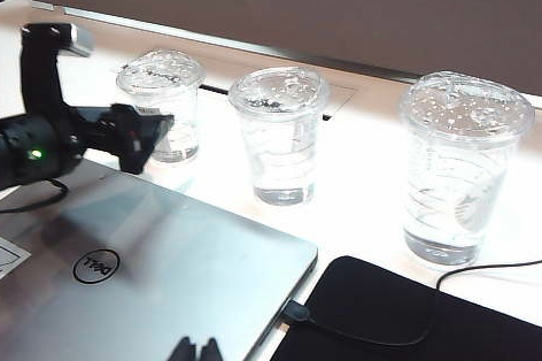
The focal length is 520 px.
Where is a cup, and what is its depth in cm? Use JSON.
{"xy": [466, 123], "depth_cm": 38.1}
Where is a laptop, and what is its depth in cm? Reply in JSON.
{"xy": [88, 285], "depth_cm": 44.5}
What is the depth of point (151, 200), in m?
0.533
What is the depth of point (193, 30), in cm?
90.9
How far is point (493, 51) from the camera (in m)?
0.646
